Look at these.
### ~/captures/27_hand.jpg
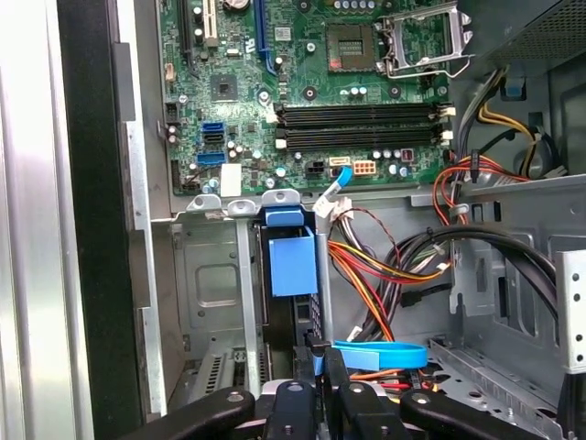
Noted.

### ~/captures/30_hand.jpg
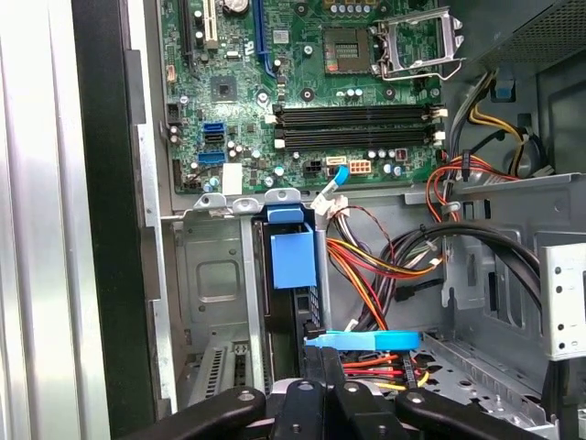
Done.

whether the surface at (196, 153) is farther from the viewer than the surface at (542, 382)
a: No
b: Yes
b
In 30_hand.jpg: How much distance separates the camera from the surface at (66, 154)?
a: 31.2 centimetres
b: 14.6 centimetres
a
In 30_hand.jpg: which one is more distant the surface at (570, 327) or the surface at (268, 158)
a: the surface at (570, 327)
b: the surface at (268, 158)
b
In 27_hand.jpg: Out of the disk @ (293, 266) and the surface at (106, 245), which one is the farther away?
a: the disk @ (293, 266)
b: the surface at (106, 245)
a
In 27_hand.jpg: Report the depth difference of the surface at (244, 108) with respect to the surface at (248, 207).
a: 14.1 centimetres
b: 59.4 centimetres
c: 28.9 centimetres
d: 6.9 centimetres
a
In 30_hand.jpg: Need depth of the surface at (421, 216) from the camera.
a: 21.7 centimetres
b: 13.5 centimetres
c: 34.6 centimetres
c
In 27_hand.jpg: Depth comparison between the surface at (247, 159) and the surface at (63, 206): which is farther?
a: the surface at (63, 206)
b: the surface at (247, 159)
b
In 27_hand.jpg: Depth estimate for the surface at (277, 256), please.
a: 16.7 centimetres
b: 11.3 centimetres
a
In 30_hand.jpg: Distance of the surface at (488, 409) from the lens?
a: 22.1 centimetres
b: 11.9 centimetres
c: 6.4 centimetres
a
